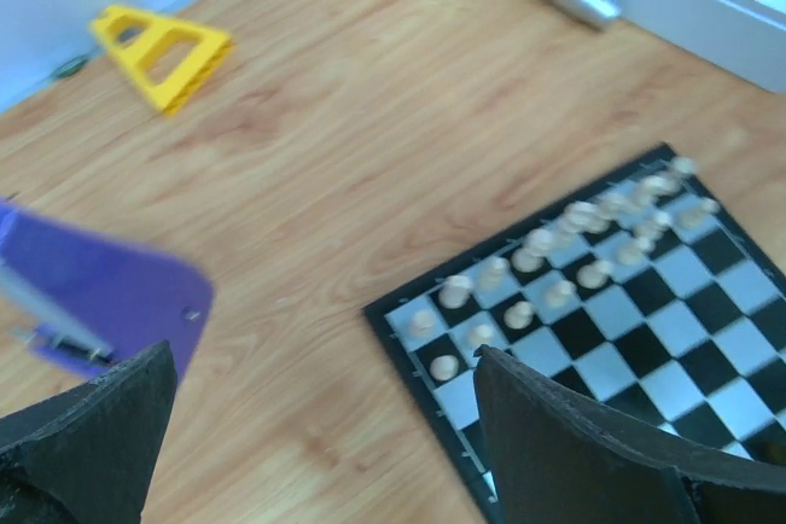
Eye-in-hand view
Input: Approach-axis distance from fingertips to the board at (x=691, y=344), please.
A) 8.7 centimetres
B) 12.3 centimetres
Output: B
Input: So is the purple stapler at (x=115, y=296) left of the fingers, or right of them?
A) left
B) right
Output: A
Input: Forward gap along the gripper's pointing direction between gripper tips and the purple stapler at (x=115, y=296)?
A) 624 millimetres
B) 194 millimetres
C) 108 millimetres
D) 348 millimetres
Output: C
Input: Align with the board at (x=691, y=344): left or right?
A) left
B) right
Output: B
